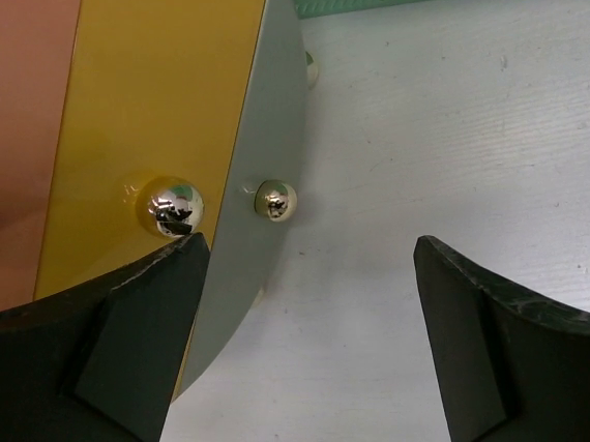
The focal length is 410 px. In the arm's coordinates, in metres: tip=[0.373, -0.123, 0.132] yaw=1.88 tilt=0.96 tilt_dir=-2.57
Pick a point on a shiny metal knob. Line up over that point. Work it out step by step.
Shiny metal knob: pixel (274, 198)
Spot straight below the gripper: (380, 228)
Offset right in the image ≈ -0.033 m
Offset up in the image ≈ 0.017 m
Image right, in the arm's axes = (cos(yaw), sin(yaw)) = (cos(1.88), sin(1.88)) = (-0.304, 0.953)
Image up, in the arm's axes = (-sin(yaw), cos(yaw)) = (-0.953, -0.304)
Move = offset right × image right + offset up × image up = -0.033 × (-0.304, 0.953) + 0.017 × (-0.953, -0.304) = (-0.006, -0.037) m
New position = tip + move = (0.373, -0.123) + (-0.006, -0.037) = (0.367, -0.160) m
Distance to move = √((-0.006)² + (-0.037)²) = 0.037 m
Lined up already (within 0.02 m)? 0.037 ≥ 0.02, so no
